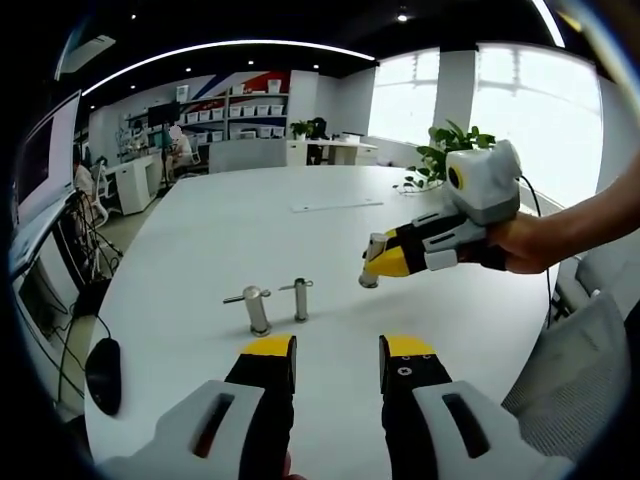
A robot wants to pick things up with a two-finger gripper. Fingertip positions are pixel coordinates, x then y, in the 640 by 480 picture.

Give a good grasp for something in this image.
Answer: [[272, 292], [319, 308]]

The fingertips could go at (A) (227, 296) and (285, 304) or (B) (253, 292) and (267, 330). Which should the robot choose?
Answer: B

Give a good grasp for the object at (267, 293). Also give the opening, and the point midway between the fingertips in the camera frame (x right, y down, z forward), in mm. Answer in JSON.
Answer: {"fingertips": [[222, 305], [282, 315]], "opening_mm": 75, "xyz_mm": [-94, 75, 216]}

